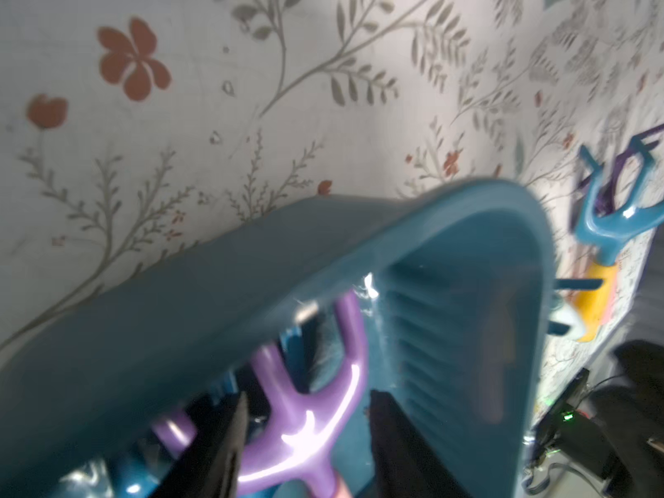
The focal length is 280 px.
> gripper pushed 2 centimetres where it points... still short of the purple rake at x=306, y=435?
no
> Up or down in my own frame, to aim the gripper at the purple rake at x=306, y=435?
down
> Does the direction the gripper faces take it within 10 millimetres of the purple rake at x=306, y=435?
no
